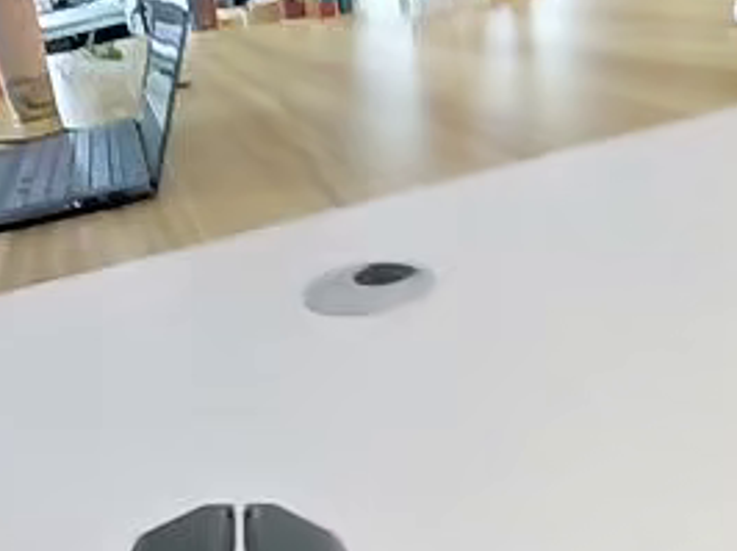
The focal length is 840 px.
The distance between the lens and the surface at (558, 488) is 0.259 meters.
As the crow flies, the surface at (732, 425) to the surface at (425, 269) is 0.169 meters.
Comparing the surface at (444, 281) and the surface at (461, 508), the more distant object is the surface at (444, 281).
In this photo, of the surface at (732, 425) and the surface at (295, 527), the one closer to the camera is the surface at (295, 527).
The camera is separated from the surface at (425, 269) by 0.419 meters.
